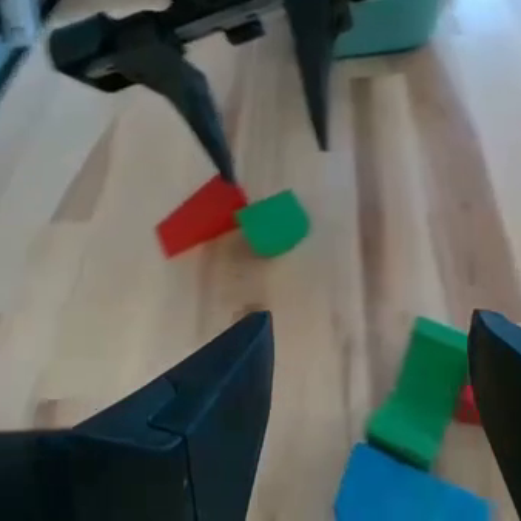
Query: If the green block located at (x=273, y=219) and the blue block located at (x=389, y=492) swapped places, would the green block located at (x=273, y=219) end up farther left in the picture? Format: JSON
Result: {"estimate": "no"}
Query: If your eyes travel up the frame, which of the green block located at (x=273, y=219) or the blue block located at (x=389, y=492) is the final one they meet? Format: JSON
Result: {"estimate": "the green block"}
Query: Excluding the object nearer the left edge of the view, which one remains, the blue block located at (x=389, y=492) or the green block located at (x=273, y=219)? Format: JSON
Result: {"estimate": "the blue block"}
